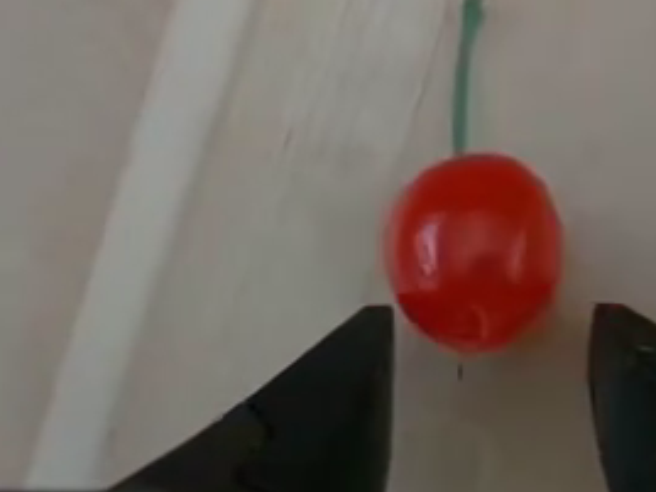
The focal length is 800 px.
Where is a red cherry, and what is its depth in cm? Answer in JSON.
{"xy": [476, 221], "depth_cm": 9.7}
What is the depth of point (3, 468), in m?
0.123
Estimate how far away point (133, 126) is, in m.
0.130
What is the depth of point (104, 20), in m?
0.135
